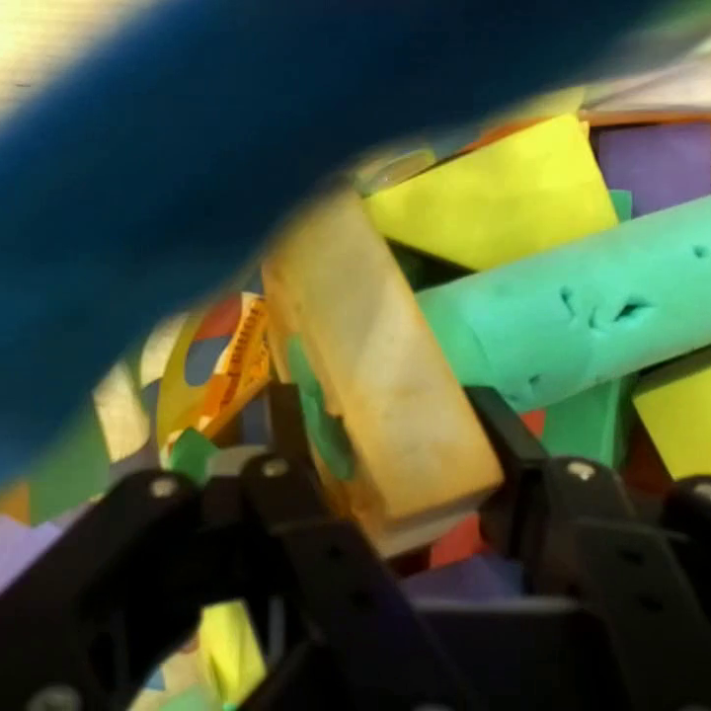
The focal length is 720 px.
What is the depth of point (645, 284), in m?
0.168
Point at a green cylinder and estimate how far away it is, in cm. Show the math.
Position in the image: (657, 287)
Endpoints: (639, 217), (686, 354)
Apparent size = √((686 − 639)² + (354 − 217)²) = 145 px
Actual size ≈ 3.5 cm
Depth = focal length × actual size / apparent size = 720 × 3.5 / 145 = 17.4 cm
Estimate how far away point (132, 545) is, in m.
0.103
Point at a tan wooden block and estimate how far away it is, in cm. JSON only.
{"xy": [375, 316], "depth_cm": 15.8}
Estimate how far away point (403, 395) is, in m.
0.150
